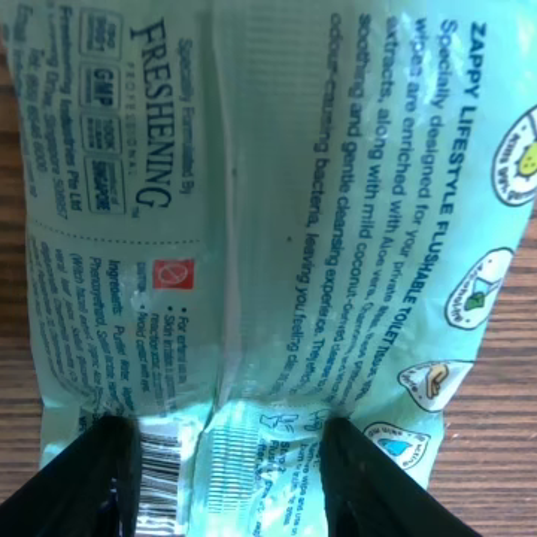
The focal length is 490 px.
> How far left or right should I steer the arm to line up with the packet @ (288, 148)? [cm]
In the left-right direction, the packet @ (288, 148) is displaced from the claw by 1.0 centimetres to the right.
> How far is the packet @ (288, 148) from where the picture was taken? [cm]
The range from the camera to the packet @ (288, 148) is 6.8 centimetres.
